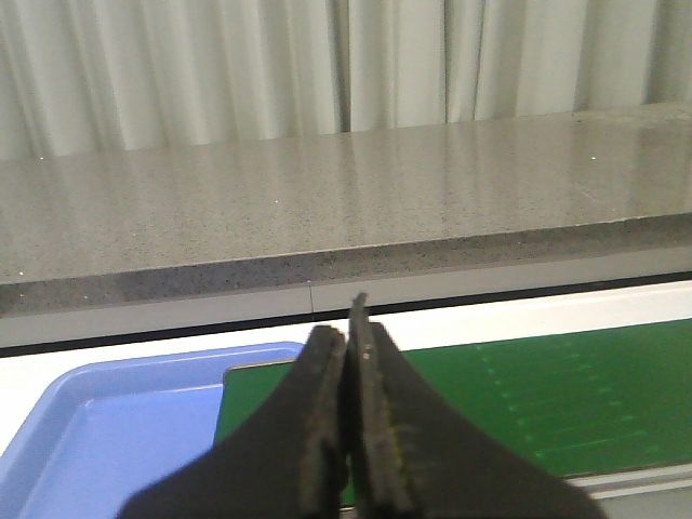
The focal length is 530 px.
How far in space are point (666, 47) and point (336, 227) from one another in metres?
1.070

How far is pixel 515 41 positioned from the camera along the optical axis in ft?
4.115

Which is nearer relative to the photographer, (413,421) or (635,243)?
(413,421)

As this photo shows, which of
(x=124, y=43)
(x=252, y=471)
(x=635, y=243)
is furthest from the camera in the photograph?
(x=124, y=43)

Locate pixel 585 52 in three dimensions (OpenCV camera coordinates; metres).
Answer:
(0.556, -0.427, 1.247)

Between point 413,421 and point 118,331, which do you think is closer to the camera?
point 413,421

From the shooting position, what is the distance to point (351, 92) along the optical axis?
4.022 feet

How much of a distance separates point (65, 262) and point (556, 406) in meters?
0.557

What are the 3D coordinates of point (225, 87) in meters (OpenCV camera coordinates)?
(-0.276, -0.338, 1.211)

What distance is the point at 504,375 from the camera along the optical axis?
43.0cm

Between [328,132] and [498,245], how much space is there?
709mm

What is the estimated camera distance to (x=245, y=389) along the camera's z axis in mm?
438

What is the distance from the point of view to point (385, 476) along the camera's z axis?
72 mm

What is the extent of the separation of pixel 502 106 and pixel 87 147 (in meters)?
0.968

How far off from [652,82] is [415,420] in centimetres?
147.1

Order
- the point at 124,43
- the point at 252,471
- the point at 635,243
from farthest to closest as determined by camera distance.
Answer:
the point at 124,43 > the point at 635,243 > the point at 252,471

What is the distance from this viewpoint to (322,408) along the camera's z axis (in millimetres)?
84

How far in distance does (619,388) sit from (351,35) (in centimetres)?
96.7

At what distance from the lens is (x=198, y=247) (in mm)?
654

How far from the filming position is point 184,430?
0.492m

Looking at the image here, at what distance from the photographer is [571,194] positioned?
0.723 metres

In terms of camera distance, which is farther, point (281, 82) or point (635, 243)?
point (281, 82)

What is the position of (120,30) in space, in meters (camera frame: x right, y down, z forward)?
(-0.472, -0.427, 1.115)
